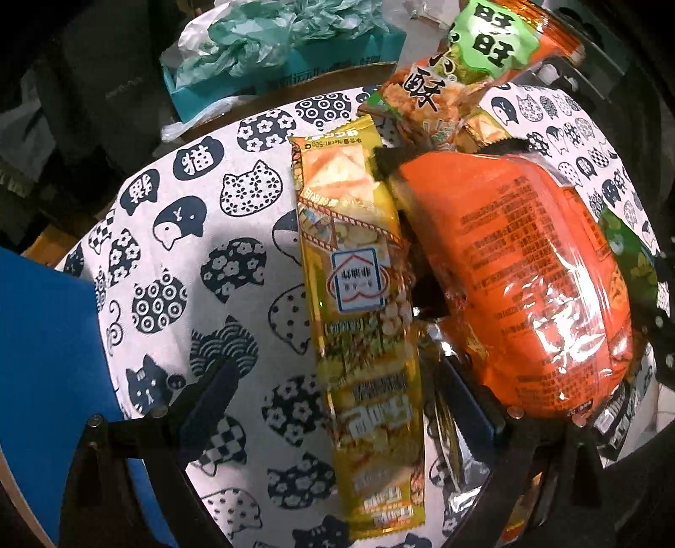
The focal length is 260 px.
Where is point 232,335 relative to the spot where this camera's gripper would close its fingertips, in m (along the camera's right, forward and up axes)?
(-0.056, 0.001, 0.007)

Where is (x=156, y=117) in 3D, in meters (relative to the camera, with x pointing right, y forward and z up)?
(-0.216, 0.206, 0.200)

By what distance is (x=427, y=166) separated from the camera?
0.255 ft

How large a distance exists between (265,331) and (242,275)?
3.5cm

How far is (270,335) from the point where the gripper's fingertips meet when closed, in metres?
0.036

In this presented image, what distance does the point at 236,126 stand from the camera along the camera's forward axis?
0.148 m

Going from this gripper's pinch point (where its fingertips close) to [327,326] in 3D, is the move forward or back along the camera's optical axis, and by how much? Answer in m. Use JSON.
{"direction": "back", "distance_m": 0.034}

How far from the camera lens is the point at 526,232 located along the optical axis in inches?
2.57

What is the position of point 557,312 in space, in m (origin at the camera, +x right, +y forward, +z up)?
(0.073, 0.061, -0.009)

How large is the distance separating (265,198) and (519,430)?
0.171 metres

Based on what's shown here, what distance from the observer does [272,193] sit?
6.02 inches

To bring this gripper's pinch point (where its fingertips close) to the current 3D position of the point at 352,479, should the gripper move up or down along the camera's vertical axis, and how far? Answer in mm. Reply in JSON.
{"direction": "down", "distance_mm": 52}

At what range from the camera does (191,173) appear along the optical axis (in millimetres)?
145

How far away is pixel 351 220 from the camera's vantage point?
99mm

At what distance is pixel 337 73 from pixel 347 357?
36.7 centimetres

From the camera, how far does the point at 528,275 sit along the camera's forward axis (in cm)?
6.6

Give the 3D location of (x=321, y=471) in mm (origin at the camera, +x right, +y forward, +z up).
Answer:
(-8, 117, -105)

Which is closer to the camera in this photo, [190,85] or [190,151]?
[190,151]

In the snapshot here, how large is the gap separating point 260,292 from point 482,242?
114mm

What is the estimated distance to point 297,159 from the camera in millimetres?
103

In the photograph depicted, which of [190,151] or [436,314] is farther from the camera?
[190,151]

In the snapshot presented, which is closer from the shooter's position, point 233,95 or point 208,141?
point 208,141

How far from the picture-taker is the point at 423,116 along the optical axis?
12.2cm

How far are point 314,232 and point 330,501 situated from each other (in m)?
0.147

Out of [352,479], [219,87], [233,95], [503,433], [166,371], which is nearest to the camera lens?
[503,433]

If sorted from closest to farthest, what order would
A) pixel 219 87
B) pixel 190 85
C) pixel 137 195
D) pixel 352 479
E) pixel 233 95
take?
pixel 352 479 < pixel 137 195 < pixel 190 85 < pixel 219 87 < pixel 233 95

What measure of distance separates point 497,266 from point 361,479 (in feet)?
0.336
